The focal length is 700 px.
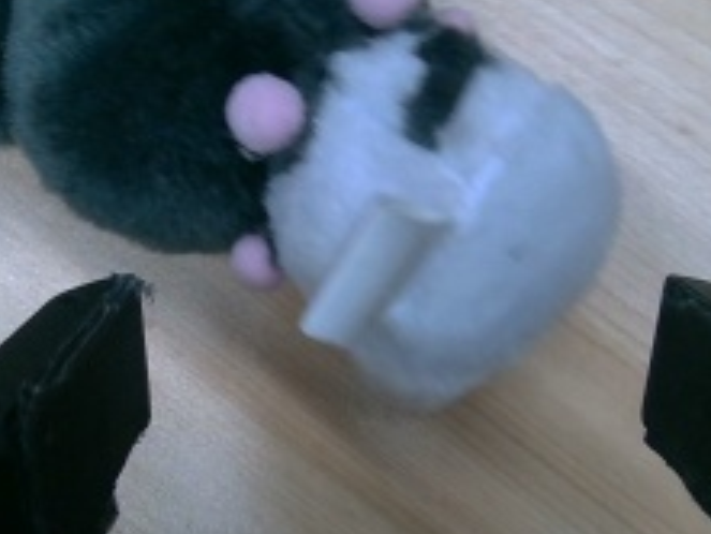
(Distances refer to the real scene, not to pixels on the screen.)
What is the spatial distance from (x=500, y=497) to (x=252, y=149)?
86 mm

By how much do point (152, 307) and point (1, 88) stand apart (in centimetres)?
5.0

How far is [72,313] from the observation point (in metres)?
0.085

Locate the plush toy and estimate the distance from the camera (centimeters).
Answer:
(304, 114), 9.6 centimeters

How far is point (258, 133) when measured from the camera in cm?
9.4

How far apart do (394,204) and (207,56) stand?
0.033 metres

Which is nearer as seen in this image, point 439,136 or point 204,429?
point 439,136

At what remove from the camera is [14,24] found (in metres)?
0.102

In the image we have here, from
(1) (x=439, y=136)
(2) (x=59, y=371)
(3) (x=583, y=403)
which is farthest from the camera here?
(3) (x=583, y=403)

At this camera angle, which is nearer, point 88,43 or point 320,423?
point 88,43

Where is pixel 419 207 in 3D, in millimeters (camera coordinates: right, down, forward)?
(8, -8, 91)

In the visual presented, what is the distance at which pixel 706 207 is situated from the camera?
14.0 cm

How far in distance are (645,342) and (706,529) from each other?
39 mm

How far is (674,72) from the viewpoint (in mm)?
141

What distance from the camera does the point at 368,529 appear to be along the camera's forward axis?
138 millimetres

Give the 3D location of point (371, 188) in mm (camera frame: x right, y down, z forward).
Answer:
(2, -10, 93)

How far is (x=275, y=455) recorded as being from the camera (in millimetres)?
139

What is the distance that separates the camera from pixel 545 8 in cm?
14.2
